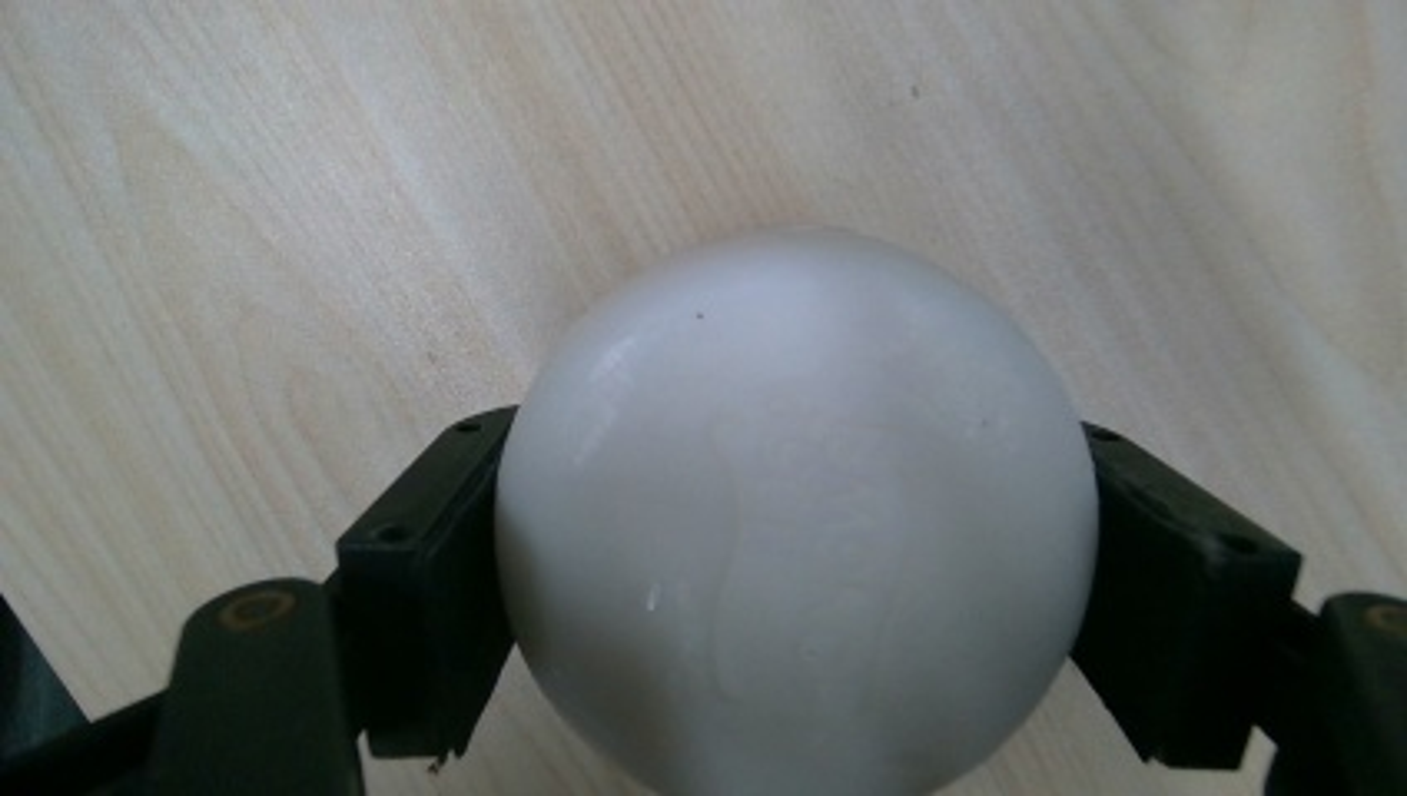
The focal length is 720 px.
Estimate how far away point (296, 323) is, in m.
0.13
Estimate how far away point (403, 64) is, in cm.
12.0
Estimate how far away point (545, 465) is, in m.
0.07
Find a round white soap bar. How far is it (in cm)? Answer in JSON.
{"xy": [798, 475], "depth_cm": 6.7}
